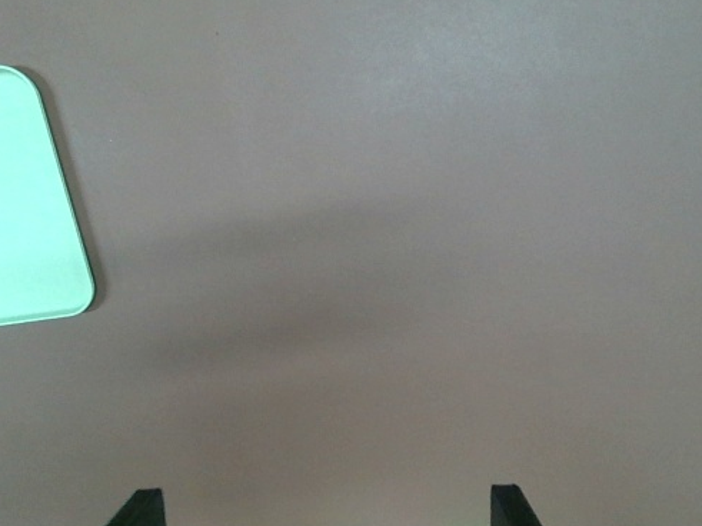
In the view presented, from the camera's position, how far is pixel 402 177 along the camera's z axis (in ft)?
1.910

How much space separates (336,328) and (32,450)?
417 mm

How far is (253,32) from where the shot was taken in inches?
21.94

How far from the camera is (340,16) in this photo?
55.0 cm

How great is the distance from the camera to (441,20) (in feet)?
1.790

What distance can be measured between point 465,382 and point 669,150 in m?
0.326

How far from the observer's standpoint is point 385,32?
1.807 feet

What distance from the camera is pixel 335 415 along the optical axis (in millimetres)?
648

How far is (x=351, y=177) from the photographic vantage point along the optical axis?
0.585 m

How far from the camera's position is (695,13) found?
531 mm

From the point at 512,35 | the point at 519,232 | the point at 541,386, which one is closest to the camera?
the point at 512,35

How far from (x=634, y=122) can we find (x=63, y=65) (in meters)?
0.579

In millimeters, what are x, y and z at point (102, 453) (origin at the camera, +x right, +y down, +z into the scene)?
(-308, 236, 676)

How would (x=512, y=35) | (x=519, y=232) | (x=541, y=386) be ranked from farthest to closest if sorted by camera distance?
(x=541, y=386)
(x=519, y=232)
(x=512, y=35)

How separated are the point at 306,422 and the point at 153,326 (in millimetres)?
209

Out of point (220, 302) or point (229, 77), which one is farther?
point (220, 302)

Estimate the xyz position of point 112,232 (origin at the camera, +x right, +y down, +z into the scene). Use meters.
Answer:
(-0.260, -0.033, 0.611)

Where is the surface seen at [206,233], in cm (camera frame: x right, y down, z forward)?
(-15.6, -3.1, 60.6)

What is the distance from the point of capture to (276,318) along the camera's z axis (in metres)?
0.624

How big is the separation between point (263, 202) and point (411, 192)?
0.513 ft

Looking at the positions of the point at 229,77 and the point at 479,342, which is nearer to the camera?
the point at 229,77

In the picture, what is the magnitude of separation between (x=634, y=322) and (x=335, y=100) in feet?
1.327

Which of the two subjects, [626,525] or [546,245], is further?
[626,525]
